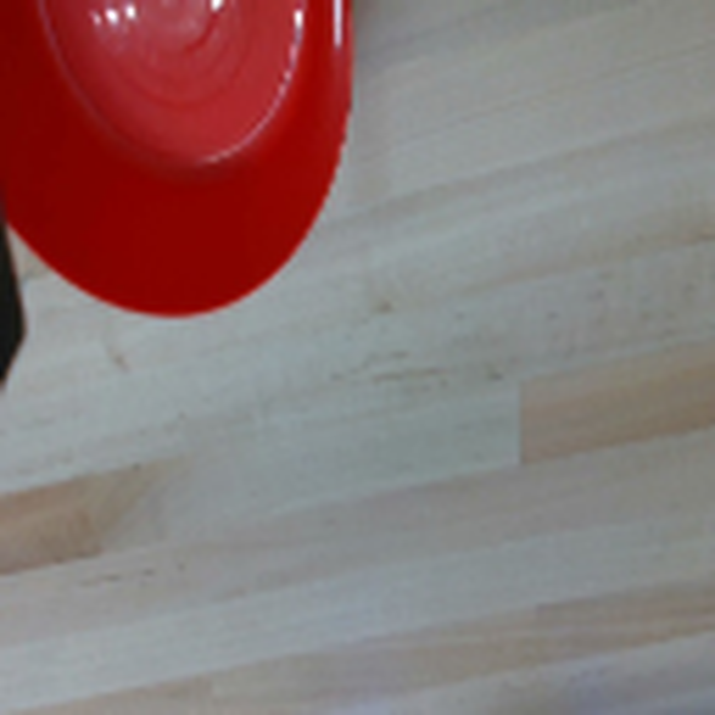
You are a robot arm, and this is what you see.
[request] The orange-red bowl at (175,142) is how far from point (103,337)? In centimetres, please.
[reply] ~7.6 cm
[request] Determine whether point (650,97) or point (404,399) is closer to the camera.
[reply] point (650,97)
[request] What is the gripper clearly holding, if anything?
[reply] Nothing that can be seen
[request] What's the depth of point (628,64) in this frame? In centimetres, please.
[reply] ~24.8 cm
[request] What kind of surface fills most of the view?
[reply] A light wooden surface
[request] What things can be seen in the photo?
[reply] A shiny red dish or bowl and part of a black object at the left edge are in view.
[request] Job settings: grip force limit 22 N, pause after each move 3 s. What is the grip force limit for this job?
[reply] The grip force limit is 22 N.
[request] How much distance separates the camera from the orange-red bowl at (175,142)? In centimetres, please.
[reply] ~24.6 cm
